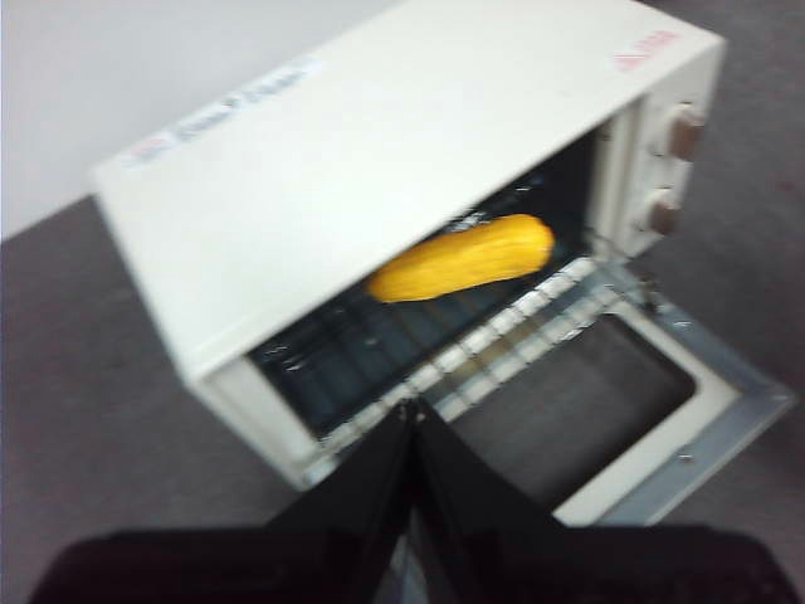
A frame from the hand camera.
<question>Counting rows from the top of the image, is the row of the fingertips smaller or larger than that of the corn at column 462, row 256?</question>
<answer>larger</answer>
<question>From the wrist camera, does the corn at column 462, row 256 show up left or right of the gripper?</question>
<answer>right</answer>
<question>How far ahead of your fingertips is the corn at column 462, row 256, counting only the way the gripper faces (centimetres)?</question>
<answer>26.4</answer>
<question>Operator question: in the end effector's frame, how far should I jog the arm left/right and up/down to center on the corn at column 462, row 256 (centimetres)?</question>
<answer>right: 3.3 and down: 3.3</answer>
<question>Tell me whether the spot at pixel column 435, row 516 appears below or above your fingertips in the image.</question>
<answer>below</answer>
